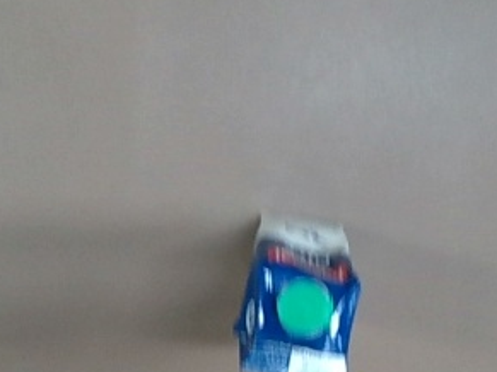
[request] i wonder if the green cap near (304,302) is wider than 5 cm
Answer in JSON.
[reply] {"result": false}
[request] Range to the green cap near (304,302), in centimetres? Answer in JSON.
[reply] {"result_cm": 42.2}
